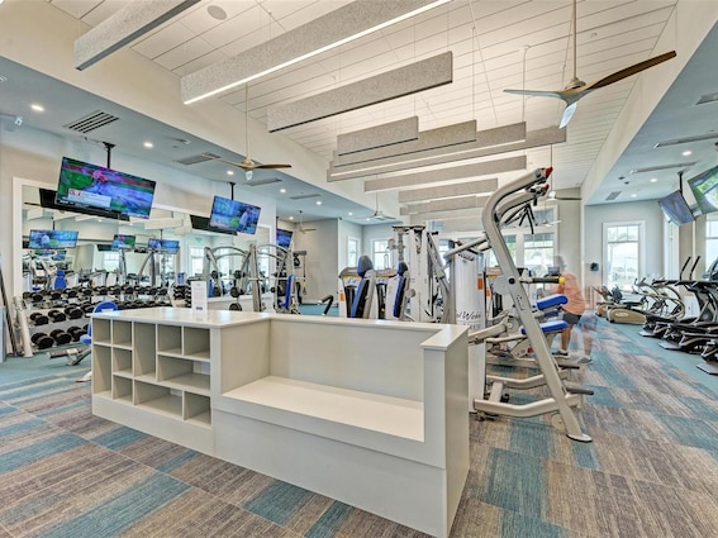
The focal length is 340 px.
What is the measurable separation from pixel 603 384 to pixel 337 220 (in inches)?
430

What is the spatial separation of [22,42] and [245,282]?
5.58 metres

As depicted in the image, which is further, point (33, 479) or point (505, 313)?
point (505, 313)

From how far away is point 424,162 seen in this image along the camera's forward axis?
638 cm

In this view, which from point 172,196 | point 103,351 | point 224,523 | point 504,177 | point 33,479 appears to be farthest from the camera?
point 504,177

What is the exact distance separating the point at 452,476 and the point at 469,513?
0.29 m

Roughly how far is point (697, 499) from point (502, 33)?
4817 mm

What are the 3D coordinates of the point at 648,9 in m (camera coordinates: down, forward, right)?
(-2.94, 3.65, 3.29)

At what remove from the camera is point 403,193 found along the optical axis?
370 inches

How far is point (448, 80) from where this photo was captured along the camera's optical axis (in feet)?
11.2

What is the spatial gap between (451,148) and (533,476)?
4765 mm

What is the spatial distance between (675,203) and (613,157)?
7.25 ft

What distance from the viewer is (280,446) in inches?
87.3

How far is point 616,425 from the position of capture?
2802 millimetres

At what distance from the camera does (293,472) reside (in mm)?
2168

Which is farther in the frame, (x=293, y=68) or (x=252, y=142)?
(x=252, y=142)

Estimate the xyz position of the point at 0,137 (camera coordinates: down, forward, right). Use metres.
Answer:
(-2.07, 5.58, -5.62)

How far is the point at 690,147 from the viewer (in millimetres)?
5667

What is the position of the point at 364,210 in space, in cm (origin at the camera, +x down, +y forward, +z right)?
(-207, 1196, 21)

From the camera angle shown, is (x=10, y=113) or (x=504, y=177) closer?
(x=10, y=113)

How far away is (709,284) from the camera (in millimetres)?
4771

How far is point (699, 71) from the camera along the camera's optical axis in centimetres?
347

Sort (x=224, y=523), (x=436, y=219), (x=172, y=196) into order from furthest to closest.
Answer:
(x=436, y=219) → (x=172, y=196) → (x=224, y=523)
